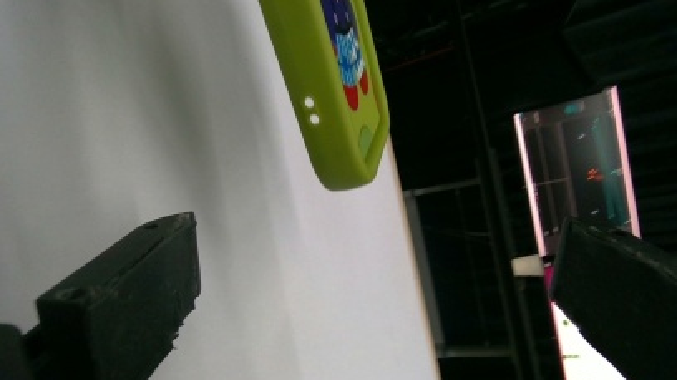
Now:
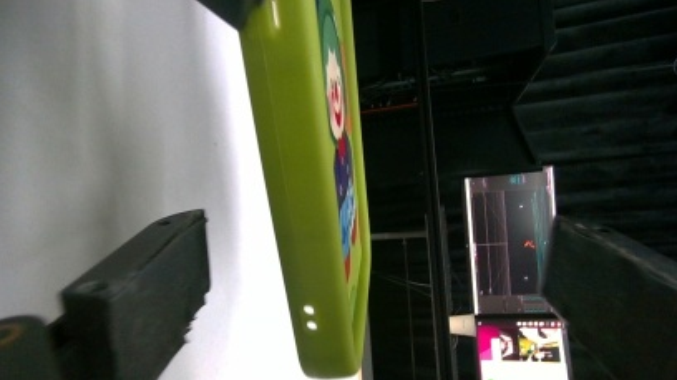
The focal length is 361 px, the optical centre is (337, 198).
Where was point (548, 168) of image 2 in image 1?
[610, 89]
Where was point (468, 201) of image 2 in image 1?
[521, 139]
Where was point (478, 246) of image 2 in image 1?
[538, 185]
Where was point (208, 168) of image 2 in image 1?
[240, 83]
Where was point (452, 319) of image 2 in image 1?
[516, 261]
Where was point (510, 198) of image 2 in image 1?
[568, 129]
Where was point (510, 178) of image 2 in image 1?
[566, 107]
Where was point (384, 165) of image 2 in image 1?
[426, 117]
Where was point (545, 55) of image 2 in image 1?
out of view
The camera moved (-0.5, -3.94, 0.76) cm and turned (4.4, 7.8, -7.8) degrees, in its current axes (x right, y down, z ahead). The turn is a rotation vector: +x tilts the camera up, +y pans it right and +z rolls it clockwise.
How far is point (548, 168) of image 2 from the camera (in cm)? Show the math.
Match in image 1: (610, 89)
Lens distortion: small
With the camera's turn undone = (610, 89) rotated by (-4.4, -7.8, 7.8) degrees = (545, 157)
Parallax in y = 157 − 168 = -11 px
Pixels from centre = 157 − 198 = -41 px
Depth = (focal length × move down − pixels from centre × move ahead) / parallax = (361 × (-3.94) − (-41) × 0.76) / (-11) = (-1422.34 − (-31.16)) / (-11) = -1391.18 / (-11) = 126.5 cm
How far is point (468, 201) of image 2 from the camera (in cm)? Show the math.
Match in image 1: (521, 139)
Lens distortion: small
With the camera's turn undone = (521, 139) rotated by (-4.4, -7.8, 7.8) degrees = (466, 190)
Parallax in y = 190 − 201 = -11 px
Pixels from centre = 190 − 198 = -8 px
Depth = (focal length × move down − pixels from centre × move ahead) / parallax = (361 × (-3.94) − (-8) × 0.76) / (-11) = (-1422.34 − (-6.08)) / (-11) = -1416.26 / (-11) = 128.8 cm
